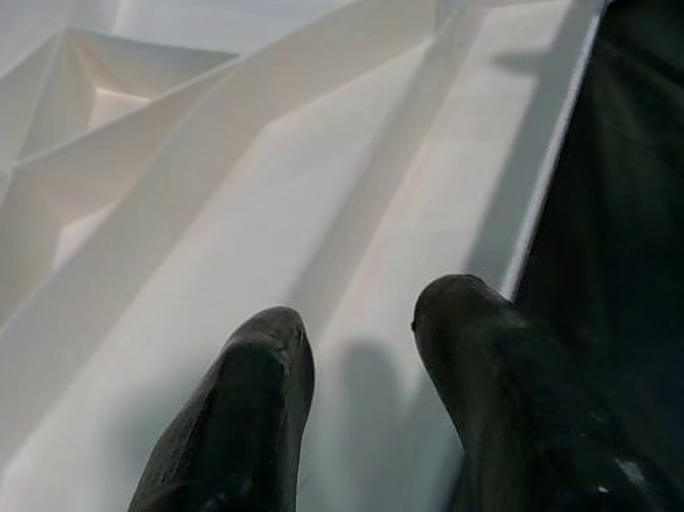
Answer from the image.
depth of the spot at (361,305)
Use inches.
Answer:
~6.6 in
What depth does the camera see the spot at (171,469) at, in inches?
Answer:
~2.4 in
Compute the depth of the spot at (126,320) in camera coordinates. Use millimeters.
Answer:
~177 mm
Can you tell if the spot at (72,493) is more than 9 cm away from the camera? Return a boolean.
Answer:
true
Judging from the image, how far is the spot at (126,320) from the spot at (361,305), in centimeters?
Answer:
~7.8 cm
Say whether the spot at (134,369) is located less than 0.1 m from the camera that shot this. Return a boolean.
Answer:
false
